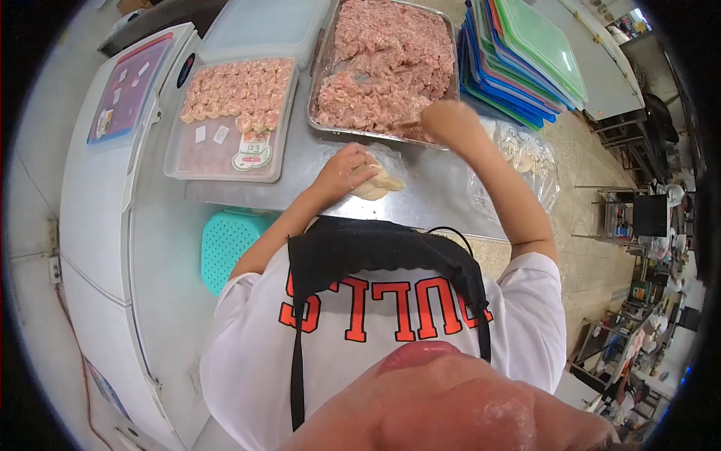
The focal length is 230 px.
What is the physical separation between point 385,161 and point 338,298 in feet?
1.207

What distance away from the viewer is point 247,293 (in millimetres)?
254

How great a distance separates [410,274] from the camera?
0.255m

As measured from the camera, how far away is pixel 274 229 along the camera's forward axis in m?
0.385

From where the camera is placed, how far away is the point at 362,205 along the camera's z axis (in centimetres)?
51.4

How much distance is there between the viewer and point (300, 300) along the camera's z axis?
21.0 cm

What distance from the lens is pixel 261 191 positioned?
1.635ft

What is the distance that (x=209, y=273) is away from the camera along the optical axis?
722 millimetres

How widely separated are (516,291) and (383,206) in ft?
1.144

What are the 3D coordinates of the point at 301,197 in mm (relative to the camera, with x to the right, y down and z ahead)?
(-102, -53, 396)

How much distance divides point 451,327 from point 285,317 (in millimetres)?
164

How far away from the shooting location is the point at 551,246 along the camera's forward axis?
10.90 inches

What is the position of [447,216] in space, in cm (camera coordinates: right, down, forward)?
(21.2, -2.9, 53.2)

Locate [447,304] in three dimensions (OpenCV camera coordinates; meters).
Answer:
(0.093, 0.080, 0.223)

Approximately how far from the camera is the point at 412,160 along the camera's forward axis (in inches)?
20.39
